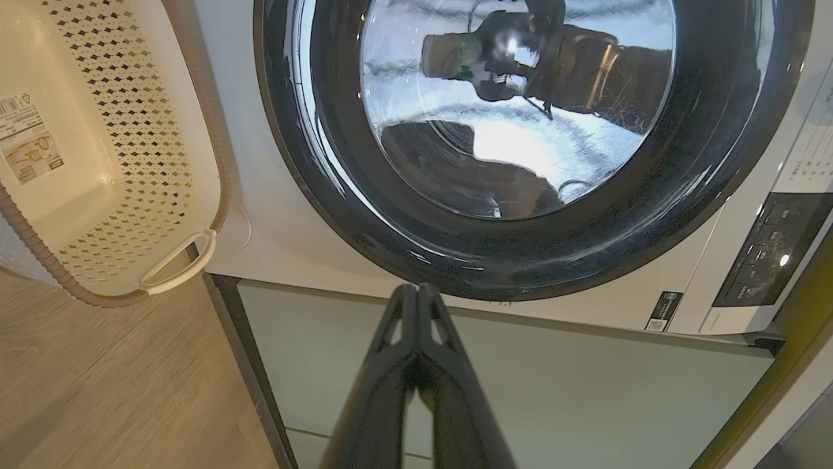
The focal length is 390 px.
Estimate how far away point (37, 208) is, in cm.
39.8
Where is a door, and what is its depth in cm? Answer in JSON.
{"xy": [324, 164], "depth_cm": 44.8}
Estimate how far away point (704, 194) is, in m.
0.377
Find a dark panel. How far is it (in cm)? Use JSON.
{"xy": [770, 243], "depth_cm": 41.1}
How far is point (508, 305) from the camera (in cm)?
52.5
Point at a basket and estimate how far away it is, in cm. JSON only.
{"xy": [175, 123], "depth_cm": 45.5}
